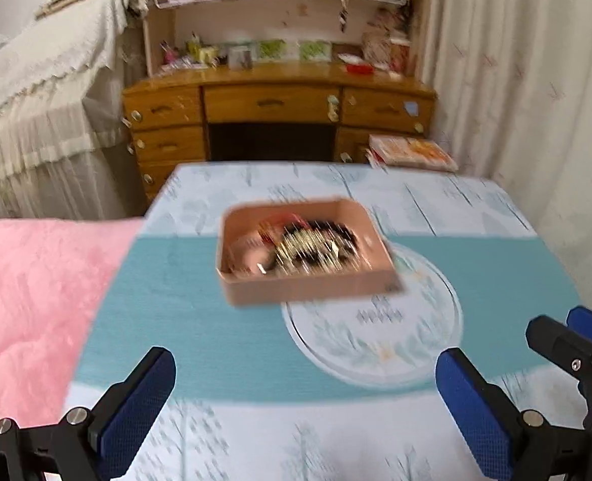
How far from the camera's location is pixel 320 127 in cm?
123.3

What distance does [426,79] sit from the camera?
3.496ft

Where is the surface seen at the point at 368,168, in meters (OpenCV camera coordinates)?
(0.136, -0.137, 0.566)

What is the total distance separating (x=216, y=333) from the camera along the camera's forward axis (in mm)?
296

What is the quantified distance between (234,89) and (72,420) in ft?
3.669

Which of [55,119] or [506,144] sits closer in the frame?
[506,144]

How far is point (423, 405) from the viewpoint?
23.4cm

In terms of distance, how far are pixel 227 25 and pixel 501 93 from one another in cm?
127.3

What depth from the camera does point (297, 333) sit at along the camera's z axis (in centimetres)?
29.7

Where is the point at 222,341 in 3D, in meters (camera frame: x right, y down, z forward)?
(-0.073, 0.099, 0.288)

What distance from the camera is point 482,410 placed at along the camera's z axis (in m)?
0.067

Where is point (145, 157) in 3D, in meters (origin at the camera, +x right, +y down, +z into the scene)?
(-0.633, -0.358, 1.168)

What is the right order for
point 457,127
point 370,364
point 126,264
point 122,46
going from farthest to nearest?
1. point 122,46
2. point 457,127
3. point 126,264
4. point 370,364

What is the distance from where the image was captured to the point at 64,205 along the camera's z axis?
3.901 feet

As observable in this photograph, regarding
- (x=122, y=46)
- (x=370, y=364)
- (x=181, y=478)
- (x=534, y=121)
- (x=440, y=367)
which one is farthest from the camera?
(x=122, y=46)

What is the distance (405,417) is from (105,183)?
4.421ft

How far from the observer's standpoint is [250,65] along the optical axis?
3.670ft

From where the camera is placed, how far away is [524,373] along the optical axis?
0.245 m

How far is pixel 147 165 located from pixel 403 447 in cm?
132.0

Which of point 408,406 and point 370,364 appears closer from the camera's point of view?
point 408,406

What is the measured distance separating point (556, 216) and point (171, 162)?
128.8cm

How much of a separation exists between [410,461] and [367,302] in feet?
0.573

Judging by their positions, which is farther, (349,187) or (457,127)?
(457,127)
